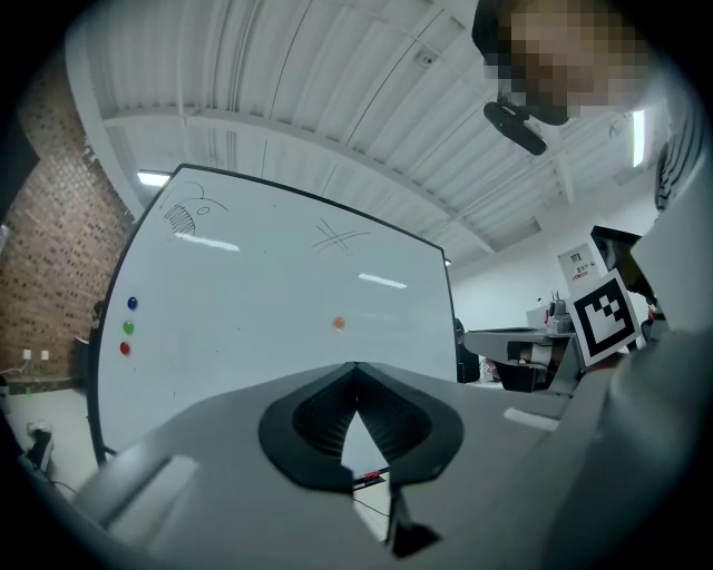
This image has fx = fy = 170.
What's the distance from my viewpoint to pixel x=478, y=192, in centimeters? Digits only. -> 180.4
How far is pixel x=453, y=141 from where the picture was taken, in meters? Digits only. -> 1.261
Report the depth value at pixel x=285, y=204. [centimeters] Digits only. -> 49.1
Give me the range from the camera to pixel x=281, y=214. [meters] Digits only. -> 0.473
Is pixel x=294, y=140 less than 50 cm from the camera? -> no
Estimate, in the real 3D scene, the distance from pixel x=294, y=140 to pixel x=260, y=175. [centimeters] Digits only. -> 70.7
